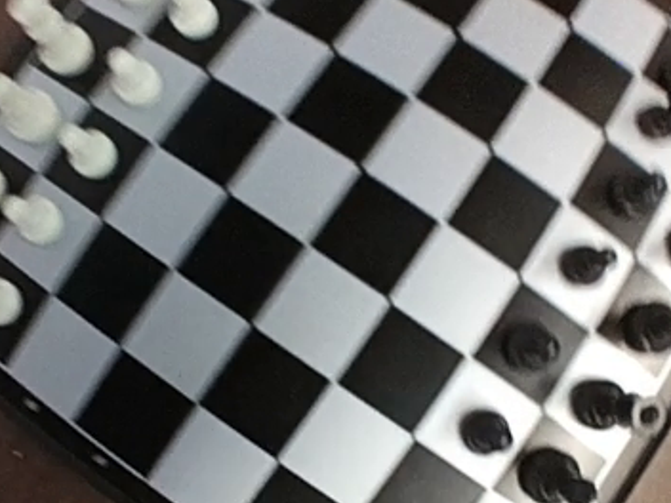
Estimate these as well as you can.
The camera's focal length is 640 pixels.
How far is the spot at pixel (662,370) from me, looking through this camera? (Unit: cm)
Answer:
Roughly 20.3 centimetres from the viewpoint.
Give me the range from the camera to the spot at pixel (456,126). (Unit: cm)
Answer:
That's 21.6 centimetres.
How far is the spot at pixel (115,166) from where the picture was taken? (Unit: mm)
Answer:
It's roughly 213 millimetres from the lens.
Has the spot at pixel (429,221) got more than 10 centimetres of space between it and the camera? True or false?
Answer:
True.
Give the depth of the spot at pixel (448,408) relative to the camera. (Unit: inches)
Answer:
Somewhere near 7.9 inches.
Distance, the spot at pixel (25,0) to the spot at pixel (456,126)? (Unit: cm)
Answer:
roughly 14.9 centimetres
